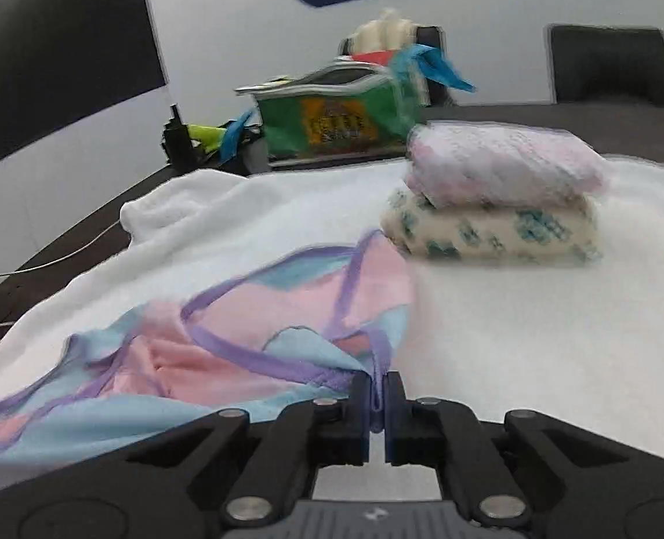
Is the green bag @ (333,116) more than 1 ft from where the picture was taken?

Yes.

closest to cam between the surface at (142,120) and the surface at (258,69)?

It looks like the surface at (142,120) is nearer.

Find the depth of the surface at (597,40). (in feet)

The depth is 3.8 ft.

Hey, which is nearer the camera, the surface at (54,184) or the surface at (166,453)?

The surface at (166,453) is closer to the camera.

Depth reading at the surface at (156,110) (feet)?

Close to 7.8 ft.

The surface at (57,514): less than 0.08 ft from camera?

No.

